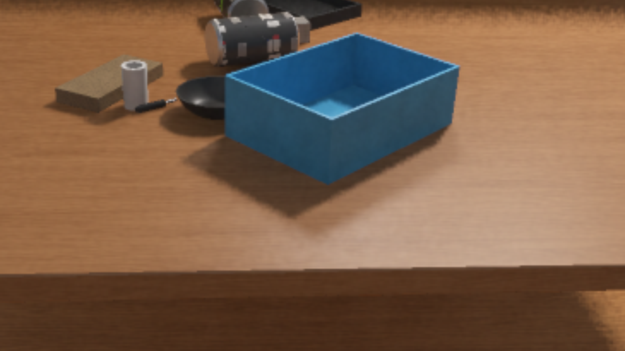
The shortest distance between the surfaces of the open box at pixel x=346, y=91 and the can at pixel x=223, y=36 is 4 in.
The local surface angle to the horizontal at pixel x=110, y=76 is 0°.
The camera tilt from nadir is 62°.
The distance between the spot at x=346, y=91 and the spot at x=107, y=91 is 12 in.
